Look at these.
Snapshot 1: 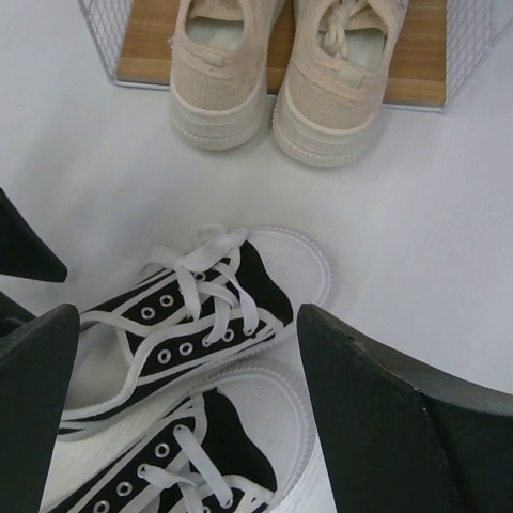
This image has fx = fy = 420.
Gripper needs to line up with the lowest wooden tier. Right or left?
right
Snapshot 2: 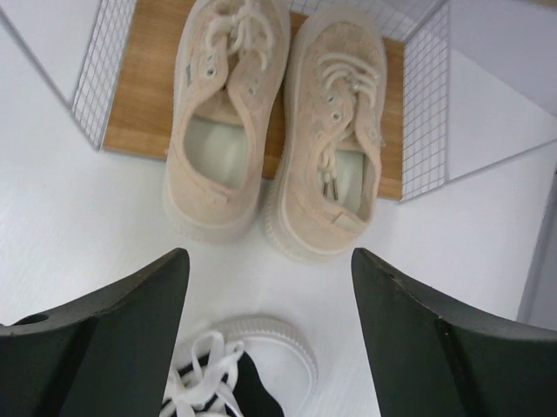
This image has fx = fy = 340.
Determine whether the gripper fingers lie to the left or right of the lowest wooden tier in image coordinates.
right
